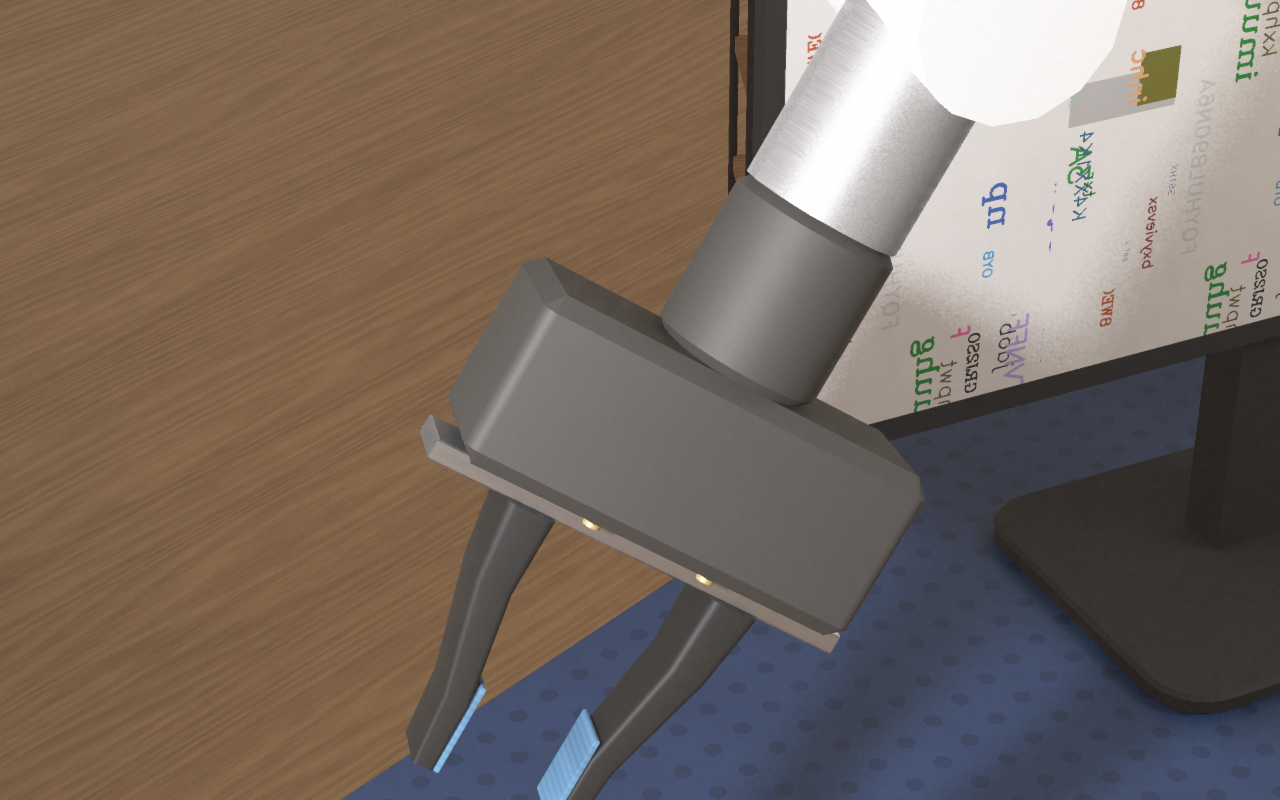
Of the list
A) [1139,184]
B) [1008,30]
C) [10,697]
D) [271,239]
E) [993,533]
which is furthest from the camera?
[271,239]

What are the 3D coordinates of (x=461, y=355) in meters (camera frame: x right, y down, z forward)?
(-0.219, -0.055, 3.191)

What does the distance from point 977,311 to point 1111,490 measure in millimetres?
226

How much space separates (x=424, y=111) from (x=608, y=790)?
277.8 centimetres

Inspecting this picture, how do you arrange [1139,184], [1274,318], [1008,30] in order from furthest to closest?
[1274,318], [1139,184], [1008,30]

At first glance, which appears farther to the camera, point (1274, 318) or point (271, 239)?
point (271, 239)

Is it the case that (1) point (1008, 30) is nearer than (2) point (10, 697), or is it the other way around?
(1) point (1008, 30)

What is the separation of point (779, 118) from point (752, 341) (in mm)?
58

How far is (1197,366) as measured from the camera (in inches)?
53.38

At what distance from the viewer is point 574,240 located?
3.439 metres

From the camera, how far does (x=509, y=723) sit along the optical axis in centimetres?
111.1

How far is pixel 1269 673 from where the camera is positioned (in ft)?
3.677

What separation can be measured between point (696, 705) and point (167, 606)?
1721 mm

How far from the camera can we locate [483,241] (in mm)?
3438

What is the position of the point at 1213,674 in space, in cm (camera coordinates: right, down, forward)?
(24.8, 11.9, 112.0)

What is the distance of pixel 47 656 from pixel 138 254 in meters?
0.862

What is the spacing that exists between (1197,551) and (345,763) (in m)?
1.474

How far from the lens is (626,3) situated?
13.454 feet

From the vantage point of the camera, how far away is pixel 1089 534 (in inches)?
47.64

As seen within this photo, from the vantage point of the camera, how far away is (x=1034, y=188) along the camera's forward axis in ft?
3.378

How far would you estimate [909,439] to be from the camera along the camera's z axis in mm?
1298

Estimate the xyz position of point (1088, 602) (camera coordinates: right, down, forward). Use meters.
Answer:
(0.201, 0.091, 1.165)
